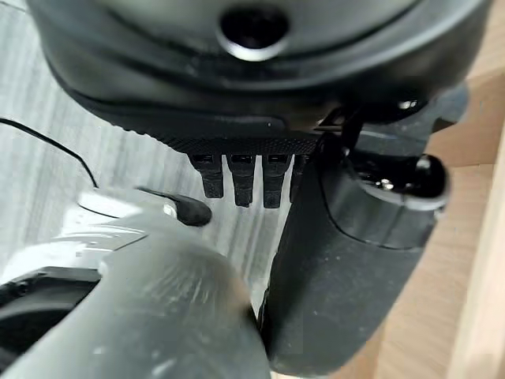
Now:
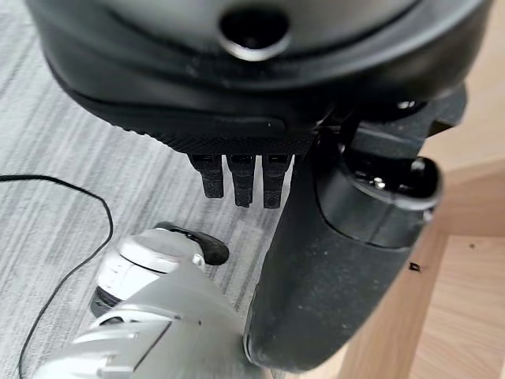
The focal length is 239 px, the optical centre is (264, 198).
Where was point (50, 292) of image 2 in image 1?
hidden
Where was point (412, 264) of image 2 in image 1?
hidden
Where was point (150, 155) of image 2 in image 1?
hidden
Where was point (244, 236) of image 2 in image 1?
hidden
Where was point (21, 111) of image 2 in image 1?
out of view
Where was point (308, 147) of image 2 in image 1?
on the gripper
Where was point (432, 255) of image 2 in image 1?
hidden
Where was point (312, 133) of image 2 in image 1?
on the gripper
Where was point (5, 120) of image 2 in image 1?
out of view
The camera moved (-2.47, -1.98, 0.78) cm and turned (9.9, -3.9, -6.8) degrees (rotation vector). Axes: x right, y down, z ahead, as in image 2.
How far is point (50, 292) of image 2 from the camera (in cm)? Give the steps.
Same point in image 1: hidden, so can't triangulate
Estimated depth: about 52.5 cm
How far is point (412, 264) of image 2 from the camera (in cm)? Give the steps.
Same point in image 1: hidden, so can't triangulate
Estimated depth: about 61.4 cm
